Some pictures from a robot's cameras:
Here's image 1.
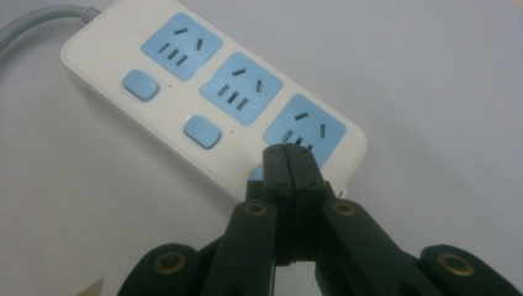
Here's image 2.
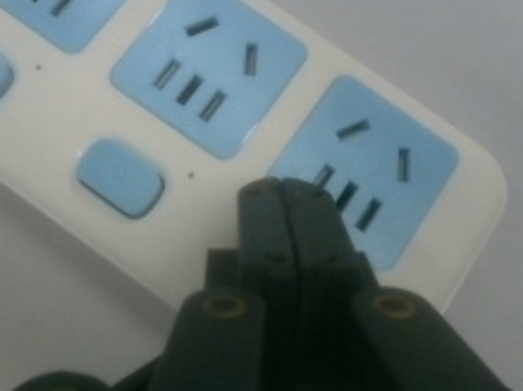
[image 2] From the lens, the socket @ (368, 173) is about 11.8 centimetres away.
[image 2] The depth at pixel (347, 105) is 12.0 centimetres.
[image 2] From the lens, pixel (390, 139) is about 12.0 centimetres away.
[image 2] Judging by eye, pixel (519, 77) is 15.9 centimetres from the camera.
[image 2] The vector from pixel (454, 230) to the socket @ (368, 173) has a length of 2.3 centimetres.
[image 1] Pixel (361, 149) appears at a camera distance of 14.2 centimetres.
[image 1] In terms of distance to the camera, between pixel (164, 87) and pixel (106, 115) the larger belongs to pixel (106, 115).
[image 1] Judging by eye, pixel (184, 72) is 14.5 centimetres from the camera.
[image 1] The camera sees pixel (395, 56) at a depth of 19.6 centimetres.
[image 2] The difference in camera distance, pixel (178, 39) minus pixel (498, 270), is -3.0 centimetres.
